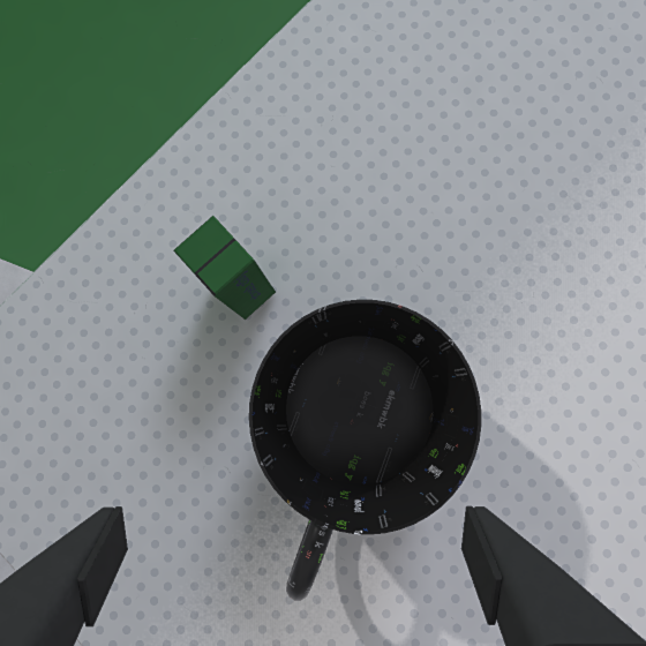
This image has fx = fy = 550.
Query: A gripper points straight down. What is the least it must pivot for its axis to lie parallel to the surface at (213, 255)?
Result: 90 deg
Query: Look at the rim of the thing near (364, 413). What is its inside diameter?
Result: 8.7 centimetres
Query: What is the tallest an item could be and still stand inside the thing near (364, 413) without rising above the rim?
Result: 7.9 centimetres
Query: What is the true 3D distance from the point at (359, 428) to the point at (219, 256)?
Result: 11.8 centimetres
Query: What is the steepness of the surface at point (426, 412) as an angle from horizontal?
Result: 1 deg
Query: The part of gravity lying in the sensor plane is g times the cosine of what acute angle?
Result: 82 deg
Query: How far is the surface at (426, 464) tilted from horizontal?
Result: 85 deg
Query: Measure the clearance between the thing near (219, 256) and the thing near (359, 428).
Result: 3.4 centimetres
